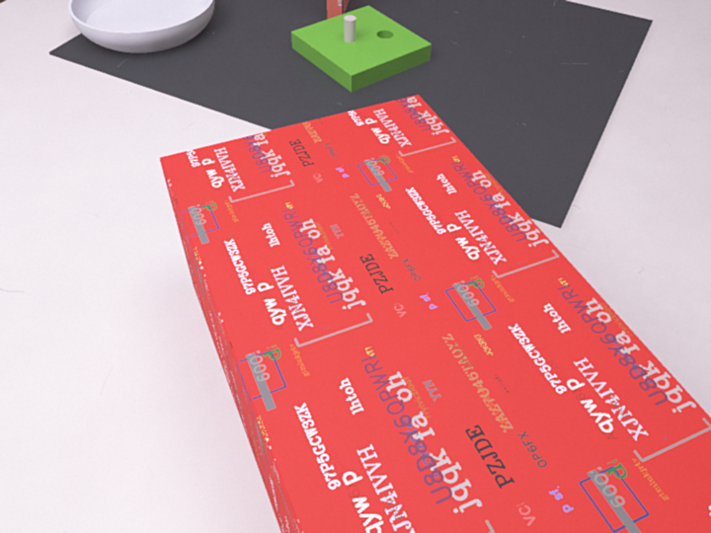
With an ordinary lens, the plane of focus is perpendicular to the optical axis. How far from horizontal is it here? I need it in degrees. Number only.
42
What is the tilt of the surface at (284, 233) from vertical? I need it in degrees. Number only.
90
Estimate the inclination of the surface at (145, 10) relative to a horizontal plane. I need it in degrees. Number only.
0
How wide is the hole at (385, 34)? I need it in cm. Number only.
1.4
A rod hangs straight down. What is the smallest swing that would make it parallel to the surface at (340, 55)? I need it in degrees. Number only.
90
